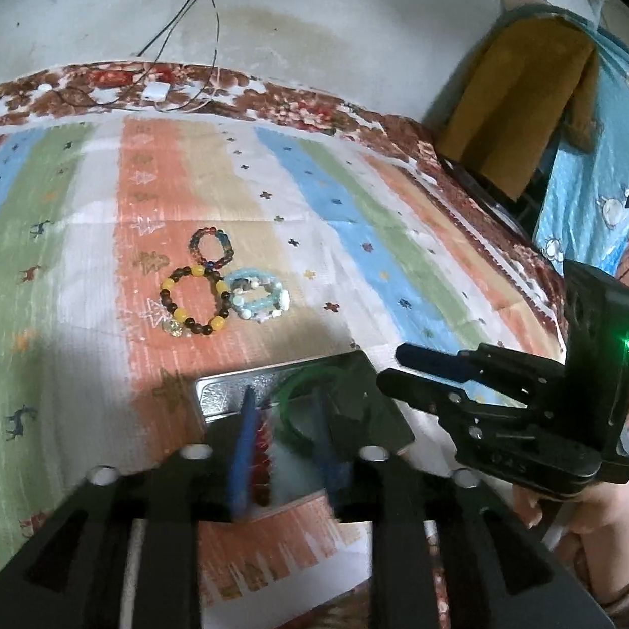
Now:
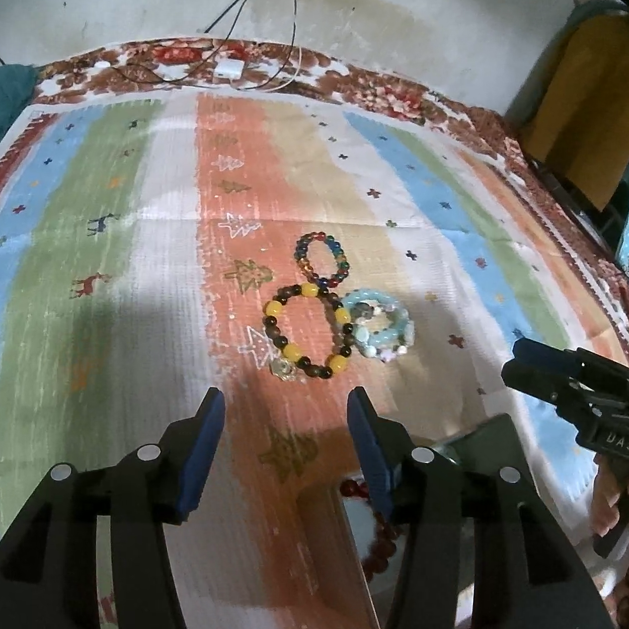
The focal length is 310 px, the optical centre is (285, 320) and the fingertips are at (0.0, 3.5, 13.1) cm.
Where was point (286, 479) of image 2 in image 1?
[174, 409]
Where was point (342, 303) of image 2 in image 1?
[224, 279]
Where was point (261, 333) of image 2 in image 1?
[157, 303]
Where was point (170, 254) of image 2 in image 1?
[92, 249]
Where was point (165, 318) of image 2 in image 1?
[86, 295]
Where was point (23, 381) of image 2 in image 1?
out of view
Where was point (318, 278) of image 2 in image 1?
[206, 262]
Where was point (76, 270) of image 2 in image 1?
[20, 264]
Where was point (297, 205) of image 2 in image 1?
[196, 208]
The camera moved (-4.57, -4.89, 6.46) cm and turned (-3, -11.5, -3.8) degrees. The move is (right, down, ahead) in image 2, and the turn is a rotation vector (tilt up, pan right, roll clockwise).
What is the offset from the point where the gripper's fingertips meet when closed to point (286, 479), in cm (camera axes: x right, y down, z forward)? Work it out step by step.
In image 1: (174, 409)
Lens distortion: too large to triangulate
Depth by eye ≈ 18.3 cm
Right of the camera ≈ 0.0 cm
Down from the camera ≈ 10.4 cm
From the fingertips = (right, down, depth) − fingertips = (0.0, 10.4, 18.3) − (0.0, 3.5, 13.1) = (0.0, 6.9, 5.2) cm
Between the fingers? no
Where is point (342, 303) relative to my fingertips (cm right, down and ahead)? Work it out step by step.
In image 1: (224, 279)
Lens distortion: small
Without the rotation = (224, 279) rotated by (3, 11.5, 3.8) degrees = (290, 261)
Disparity in x = 290 − 342 = -52 px
Pixels from centre = 290 − 285 = 5 px
Depth = (focal length × move right − pixels from centre × move ahead) / disparity = (310 × (-4.57) − 5 × 6.46) / (-52) = (-1416.7 − 32.3) / (-52) = -1449 / (-52) = 27.9 cm
Right of the camera = (x − centre x) × depth / focal length = (342 − 285) × 27.9 / 310 = 5.1 cm
Down from the camera = (y − centre y) × depth / focal length = (303 − 320) × 27.9 / 310 = -1.5 cm
From the fingertips = (right, down, depth) − fingertips = (5.1, -1.5, 27.9) − (0.0, 3.5, 13.1) = (5.1, -5.0, 14.8) cm
Between the fingers? no
